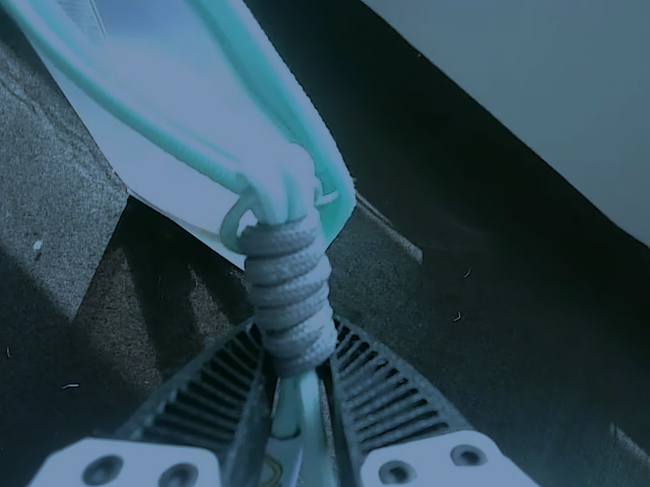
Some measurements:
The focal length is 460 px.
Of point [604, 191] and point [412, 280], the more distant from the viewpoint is point [604, 191].
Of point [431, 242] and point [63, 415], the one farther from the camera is point [431, 242].
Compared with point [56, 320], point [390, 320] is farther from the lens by 6.2 cm.
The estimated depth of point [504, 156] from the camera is 42.9 cm.
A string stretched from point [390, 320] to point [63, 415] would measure 20.1 cm.
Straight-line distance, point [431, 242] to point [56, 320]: 25.7 cm.
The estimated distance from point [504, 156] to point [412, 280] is 17.1 cm.
